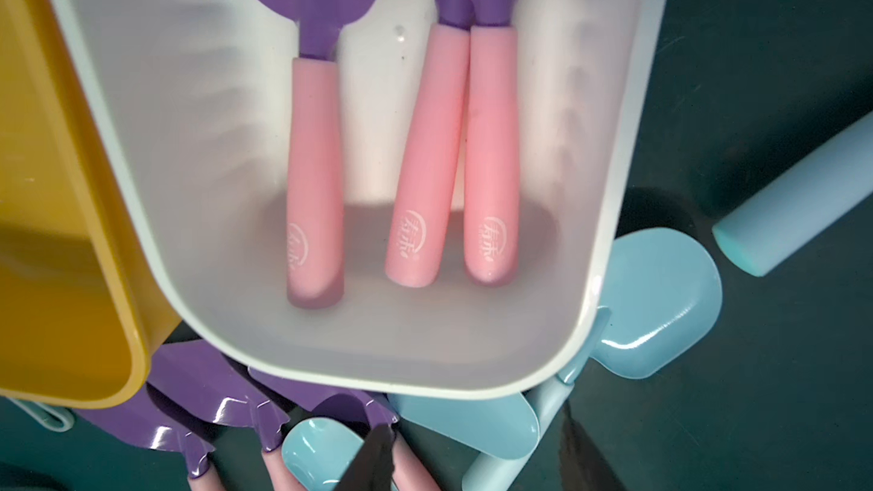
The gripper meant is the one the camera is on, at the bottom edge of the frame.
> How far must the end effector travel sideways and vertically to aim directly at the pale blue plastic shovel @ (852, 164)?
Right: 14.3cm / up: 3.9cm
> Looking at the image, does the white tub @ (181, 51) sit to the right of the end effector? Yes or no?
No
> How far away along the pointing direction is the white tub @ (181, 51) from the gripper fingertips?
9.4cm
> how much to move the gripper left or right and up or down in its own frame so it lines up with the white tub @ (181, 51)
Left: 10.6cm / up: 7.4cm
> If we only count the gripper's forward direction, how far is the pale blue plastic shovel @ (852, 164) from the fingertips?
8.4cm
